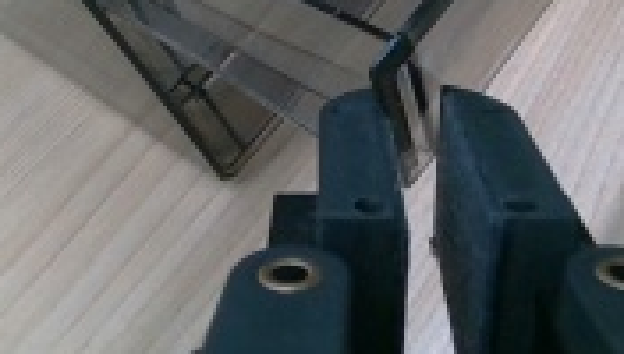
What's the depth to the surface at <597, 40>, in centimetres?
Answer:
19.8 cm
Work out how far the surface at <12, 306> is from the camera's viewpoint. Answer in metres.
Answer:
0.209 m
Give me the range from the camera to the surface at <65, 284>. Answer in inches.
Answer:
8.2 in
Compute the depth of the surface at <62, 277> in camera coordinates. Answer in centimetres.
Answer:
20.9 cm
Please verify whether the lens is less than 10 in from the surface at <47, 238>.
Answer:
yes
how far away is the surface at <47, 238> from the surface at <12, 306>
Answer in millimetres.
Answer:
20 mm
